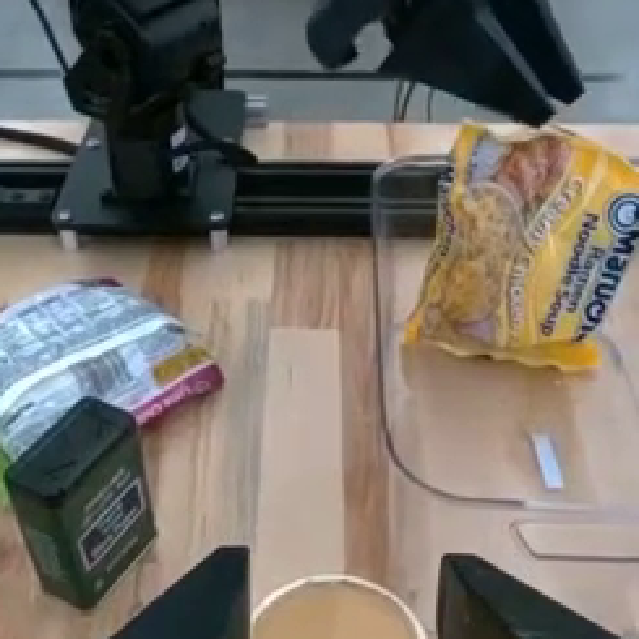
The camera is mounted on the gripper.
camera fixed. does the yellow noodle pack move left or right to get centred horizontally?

left

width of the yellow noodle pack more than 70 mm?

yep

